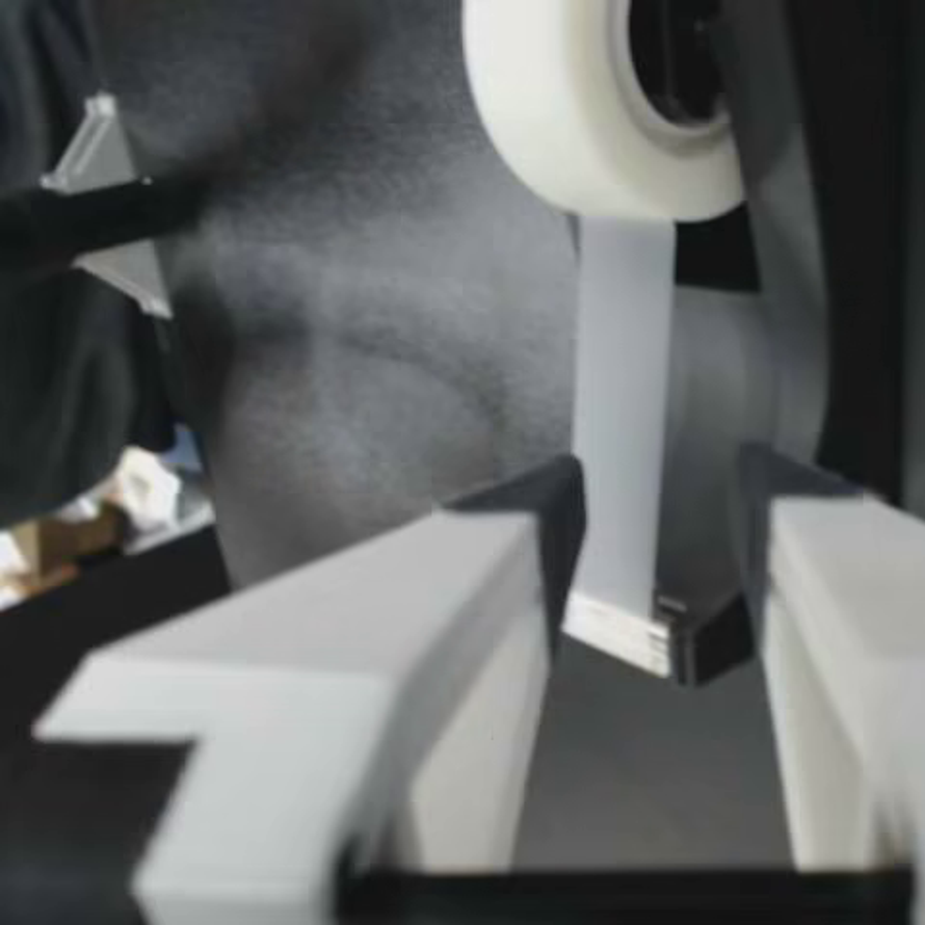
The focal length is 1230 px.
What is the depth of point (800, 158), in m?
0.160
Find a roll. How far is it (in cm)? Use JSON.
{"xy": [607, 99], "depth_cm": 15.6}
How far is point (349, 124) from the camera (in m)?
0.306
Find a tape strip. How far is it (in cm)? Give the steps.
Location: (621, 367)
Edges: (618, 655), (620, 222)
Apparent size = sqrt((620 - 618)**2 + (655 - 222)**2) = 433 px
True size ~ 6.5 cm
Depth = focal length * true size / apparent size = 1230 * 6.5 / 433 = 18.5 cm
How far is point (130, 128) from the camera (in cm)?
39.5
